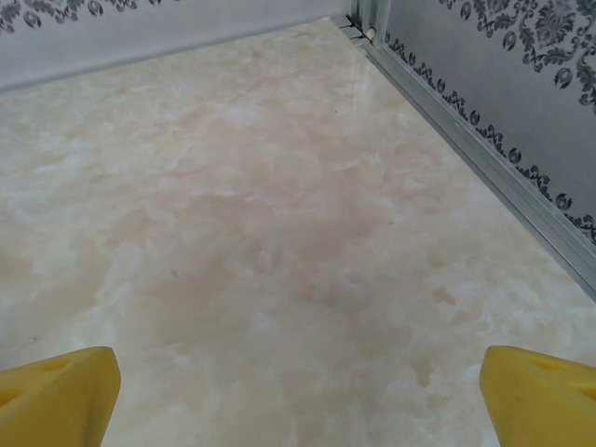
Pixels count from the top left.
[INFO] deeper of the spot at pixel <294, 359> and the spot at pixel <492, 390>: the spot at pixel <294, 359>
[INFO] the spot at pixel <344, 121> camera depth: 318 mm
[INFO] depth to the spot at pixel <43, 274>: 238 mm
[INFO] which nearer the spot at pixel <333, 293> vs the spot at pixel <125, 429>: the spot at pixel <125, 429>
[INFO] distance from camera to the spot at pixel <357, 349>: 203 mm
